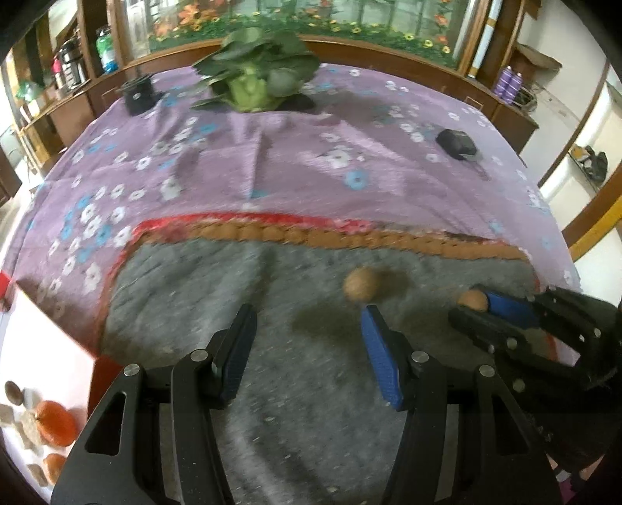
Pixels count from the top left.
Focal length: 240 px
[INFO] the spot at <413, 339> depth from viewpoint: 13.9 centimeters
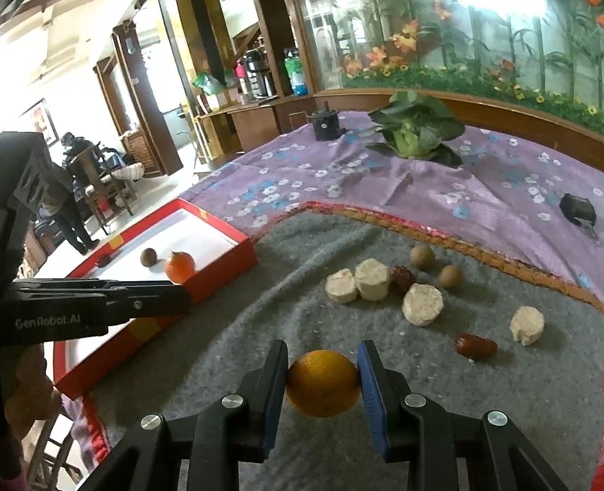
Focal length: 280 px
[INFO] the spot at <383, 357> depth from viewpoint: 17.6 centimeters
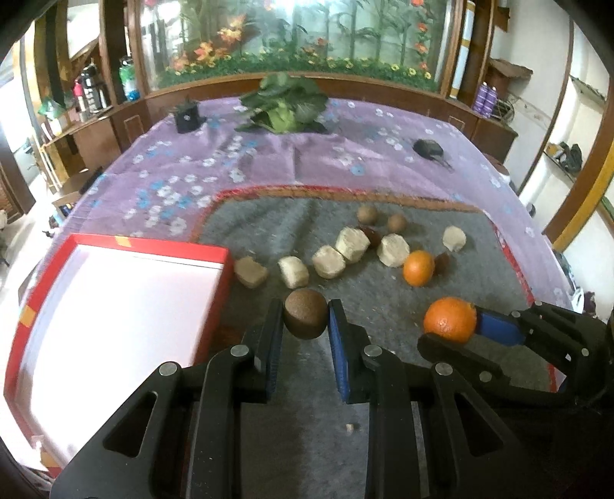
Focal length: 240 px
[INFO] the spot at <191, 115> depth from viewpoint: 40.8 centimeters
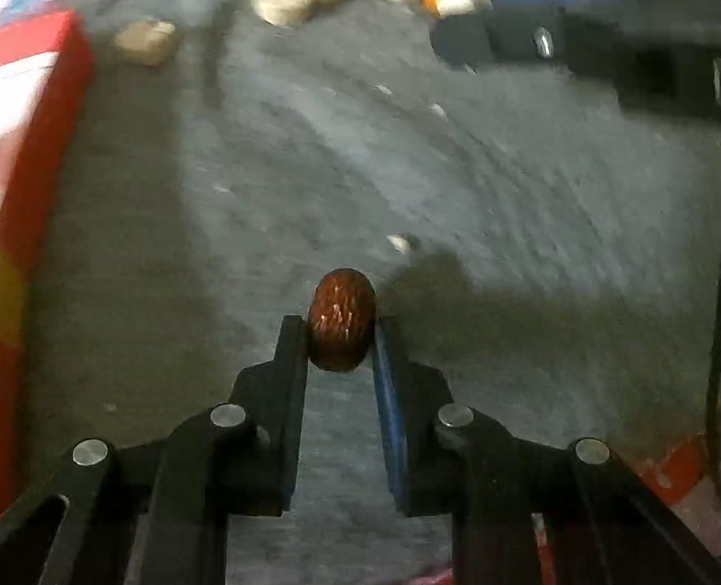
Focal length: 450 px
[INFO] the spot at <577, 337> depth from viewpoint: 14.7 centimeters
